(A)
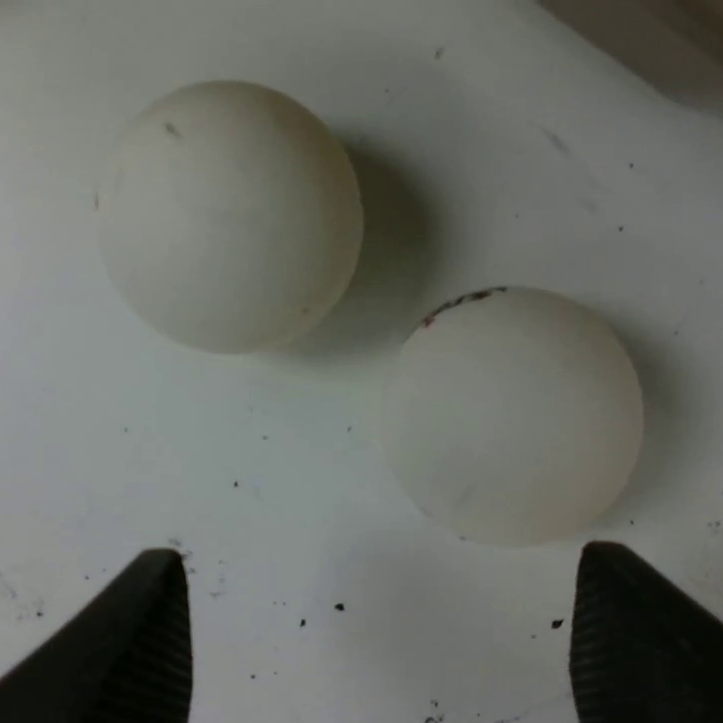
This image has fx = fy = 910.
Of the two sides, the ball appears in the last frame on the left.
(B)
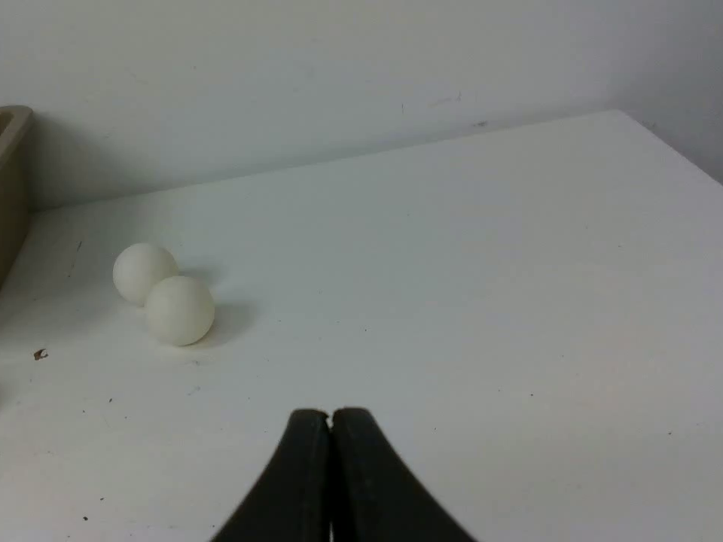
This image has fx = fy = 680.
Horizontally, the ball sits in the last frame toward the left.
